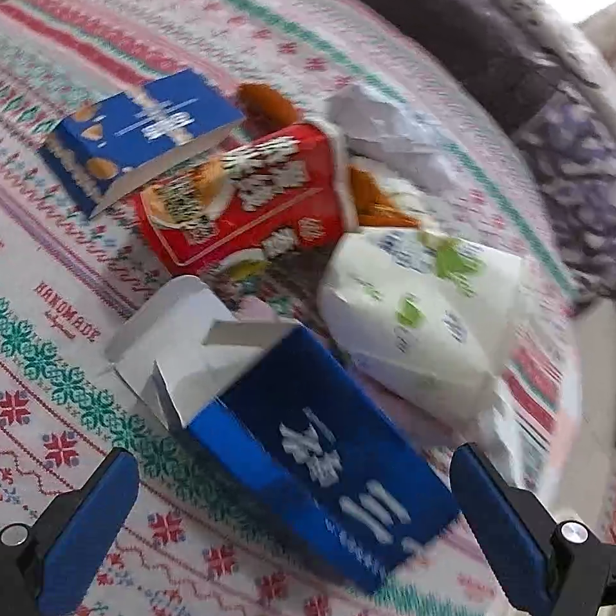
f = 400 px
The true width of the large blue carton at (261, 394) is 5.4 cm.
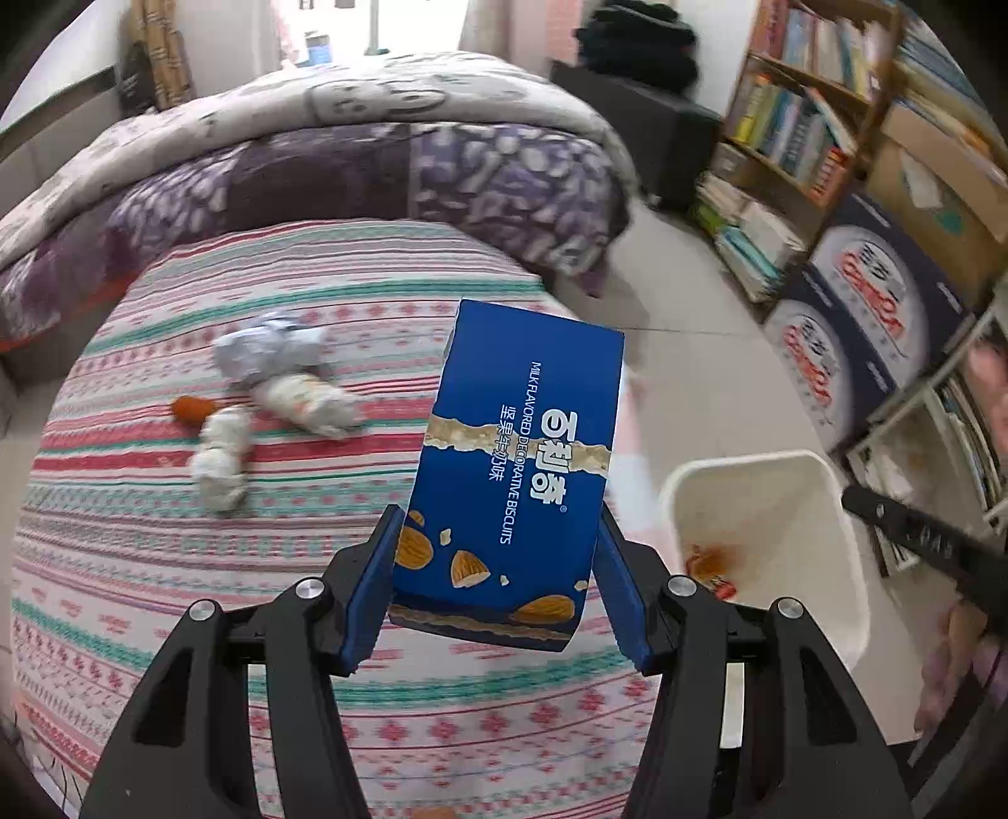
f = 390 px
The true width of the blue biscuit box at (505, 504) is 5.2 cm.
